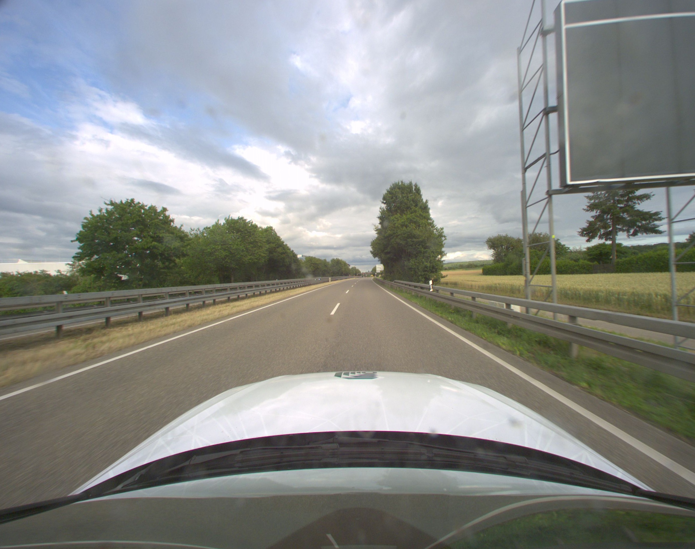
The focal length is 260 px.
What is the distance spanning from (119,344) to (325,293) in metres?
15.1

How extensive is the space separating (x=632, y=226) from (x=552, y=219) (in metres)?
45.4

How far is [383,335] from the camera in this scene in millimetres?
6471

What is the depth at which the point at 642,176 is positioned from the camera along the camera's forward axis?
5008 millimetres

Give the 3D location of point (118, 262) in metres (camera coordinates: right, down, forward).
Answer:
(-20.93, -0.92, 23.30)

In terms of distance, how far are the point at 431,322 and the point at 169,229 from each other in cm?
2997

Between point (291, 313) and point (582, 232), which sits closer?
point (291, 313)

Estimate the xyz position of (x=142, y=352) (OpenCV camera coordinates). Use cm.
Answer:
(-428, 159, 530)

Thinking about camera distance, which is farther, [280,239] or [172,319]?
[280,239]

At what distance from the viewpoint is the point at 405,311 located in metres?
10.7

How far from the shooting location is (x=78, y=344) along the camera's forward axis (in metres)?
6.12

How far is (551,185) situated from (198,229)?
132 feet

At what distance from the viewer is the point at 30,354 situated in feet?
17.5

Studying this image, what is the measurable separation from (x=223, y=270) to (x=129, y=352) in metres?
42.9

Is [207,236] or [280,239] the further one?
[280,239]

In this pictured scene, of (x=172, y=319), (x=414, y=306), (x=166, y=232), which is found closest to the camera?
(x=172, y=319)

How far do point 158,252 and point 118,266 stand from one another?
10.1 feet

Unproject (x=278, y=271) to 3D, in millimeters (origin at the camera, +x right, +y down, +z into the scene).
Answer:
(-18131, -433, 63741)

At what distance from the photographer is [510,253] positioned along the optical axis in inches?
2516

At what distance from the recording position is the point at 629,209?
108 feet

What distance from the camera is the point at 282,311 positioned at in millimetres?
10949

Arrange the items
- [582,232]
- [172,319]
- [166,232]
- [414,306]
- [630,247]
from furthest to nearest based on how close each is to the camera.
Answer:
[630,247] > [582,232] > [166,232] > [414,306] > [172,319]

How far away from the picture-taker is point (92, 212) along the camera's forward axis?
77.1 feet
